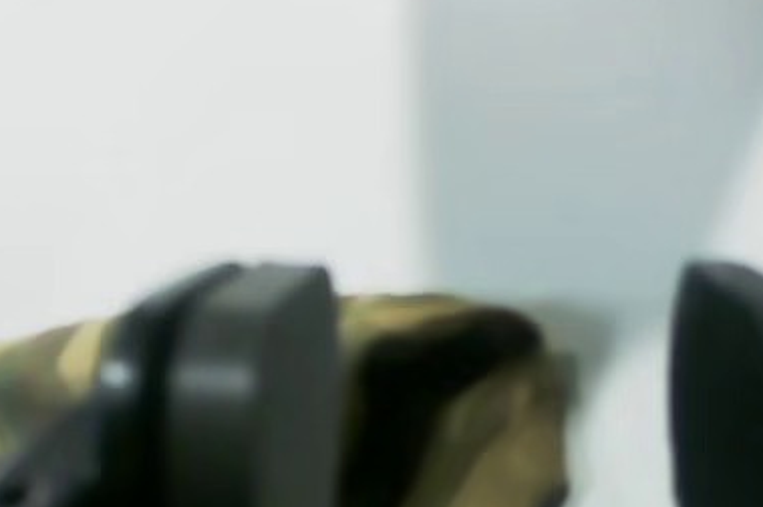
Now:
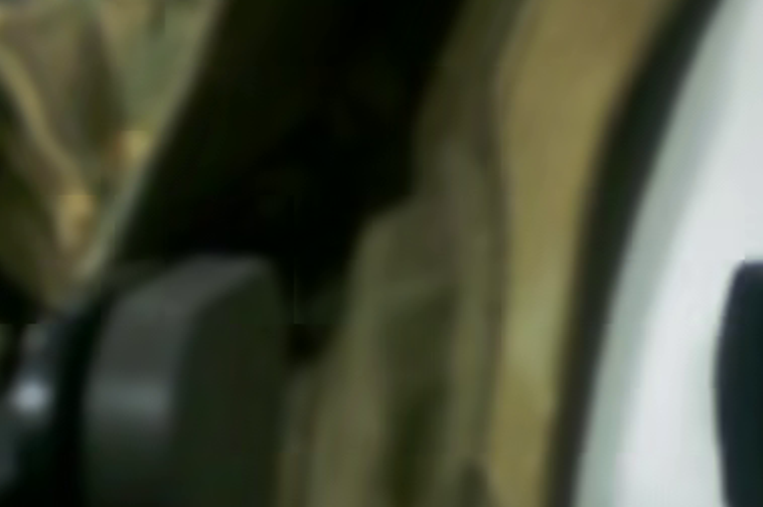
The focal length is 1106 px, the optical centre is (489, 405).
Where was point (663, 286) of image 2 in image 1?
out of view
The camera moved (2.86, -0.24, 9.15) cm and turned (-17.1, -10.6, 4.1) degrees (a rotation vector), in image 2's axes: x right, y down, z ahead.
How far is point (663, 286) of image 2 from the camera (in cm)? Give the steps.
Same point in image 1: out of view, so can't triangulate
Estimated depth ≈ 13.0 cm
